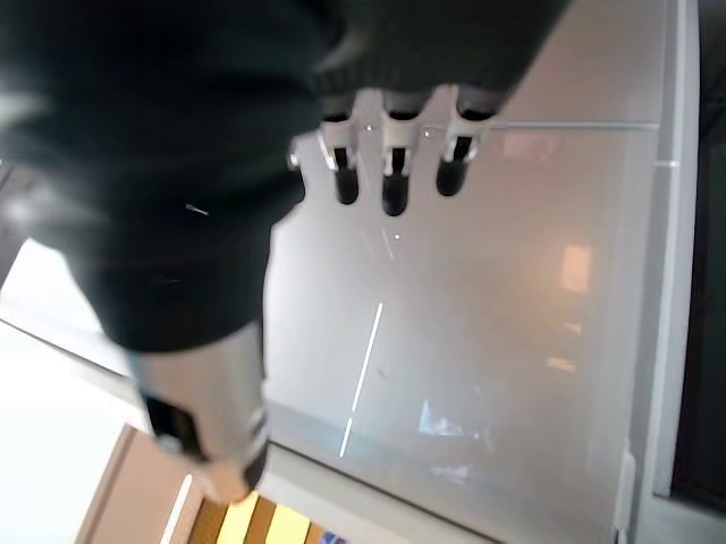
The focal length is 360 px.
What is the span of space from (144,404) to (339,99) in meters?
0.105

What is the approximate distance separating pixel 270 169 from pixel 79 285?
0.122 feet

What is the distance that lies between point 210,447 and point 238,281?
0.133 feet

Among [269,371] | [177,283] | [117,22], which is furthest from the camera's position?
[269,371]

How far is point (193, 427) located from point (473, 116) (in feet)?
0.427

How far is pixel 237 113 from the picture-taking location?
5.1 cm

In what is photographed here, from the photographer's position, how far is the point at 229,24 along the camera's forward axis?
44 mm

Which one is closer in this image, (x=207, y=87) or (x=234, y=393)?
(x=207, y=87)

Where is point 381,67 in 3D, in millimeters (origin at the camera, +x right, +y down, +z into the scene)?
(7, -40, 65)

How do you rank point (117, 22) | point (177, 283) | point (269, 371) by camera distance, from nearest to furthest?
point (117, 22) < point (177, 283) < point (269, 371)

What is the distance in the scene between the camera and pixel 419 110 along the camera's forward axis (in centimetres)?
13.5

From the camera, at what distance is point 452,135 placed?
14.5 centimetres

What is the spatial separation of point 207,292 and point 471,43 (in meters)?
0.066

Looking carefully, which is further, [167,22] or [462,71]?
[462,71]

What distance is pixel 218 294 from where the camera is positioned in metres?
0.065

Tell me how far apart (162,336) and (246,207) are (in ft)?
0.092

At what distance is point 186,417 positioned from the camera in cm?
7.5

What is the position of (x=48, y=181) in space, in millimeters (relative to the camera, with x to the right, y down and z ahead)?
(-41, -15, 50)

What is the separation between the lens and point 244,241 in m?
0.062

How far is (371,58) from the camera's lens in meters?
0.063

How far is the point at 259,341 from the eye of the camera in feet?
0.257

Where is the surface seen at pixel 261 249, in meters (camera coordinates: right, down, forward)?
(-0.016, -0.007, 0.067)

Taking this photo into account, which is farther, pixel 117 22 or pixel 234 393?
pixel 234 393
